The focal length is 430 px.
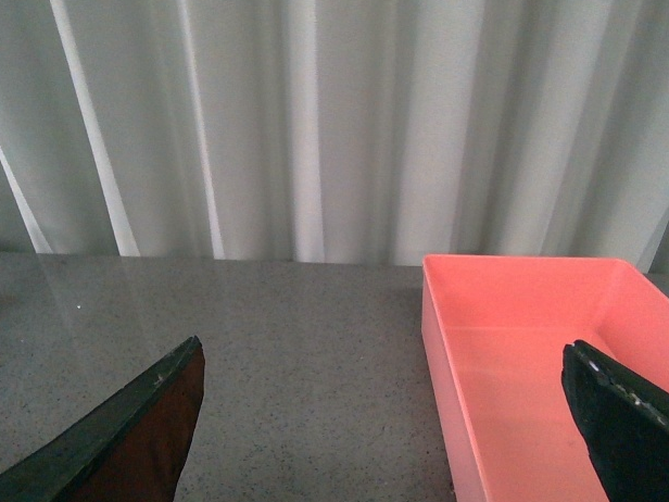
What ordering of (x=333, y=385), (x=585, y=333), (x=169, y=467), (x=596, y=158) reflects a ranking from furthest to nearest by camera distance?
(x=596, y=158)
(x=585, y=333)
(x=333, y=385)
(x=169, y=467)

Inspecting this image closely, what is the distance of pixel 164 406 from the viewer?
0.082m

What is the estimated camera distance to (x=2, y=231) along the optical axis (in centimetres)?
74.6

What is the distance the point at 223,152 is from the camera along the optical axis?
2.085 ft

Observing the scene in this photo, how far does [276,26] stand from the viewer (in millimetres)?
574

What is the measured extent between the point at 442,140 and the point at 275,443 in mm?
446

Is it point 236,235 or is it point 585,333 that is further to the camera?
point 236,235

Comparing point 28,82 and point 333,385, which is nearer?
point 333,385

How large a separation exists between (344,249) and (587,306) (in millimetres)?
358

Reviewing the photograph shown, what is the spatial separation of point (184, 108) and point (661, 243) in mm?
759

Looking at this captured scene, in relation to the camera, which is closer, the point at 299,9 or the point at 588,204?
the point at 299,9

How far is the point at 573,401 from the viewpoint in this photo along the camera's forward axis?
9.3 centimetres

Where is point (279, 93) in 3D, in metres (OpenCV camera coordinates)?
(-0.078, -0.225, 0.620)

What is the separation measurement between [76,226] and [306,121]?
1.455 ft

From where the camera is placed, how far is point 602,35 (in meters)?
0.522

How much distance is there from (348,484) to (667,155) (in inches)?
23.32

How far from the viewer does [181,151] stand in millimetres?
675

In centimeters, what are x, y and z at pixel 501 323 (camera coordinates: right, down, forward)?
(22.0, 9.5, 56.4)

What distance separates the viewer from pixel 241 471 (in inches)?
15.35

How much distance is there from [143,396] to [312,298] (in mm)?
552

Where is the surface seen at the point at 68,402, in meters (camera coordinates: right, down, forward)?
(-0.284, 0.162, 0.462)

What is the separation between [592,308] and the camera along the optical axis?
54.9cm

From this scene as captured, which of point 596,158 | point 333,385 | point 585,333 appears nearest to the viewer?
point 333,385
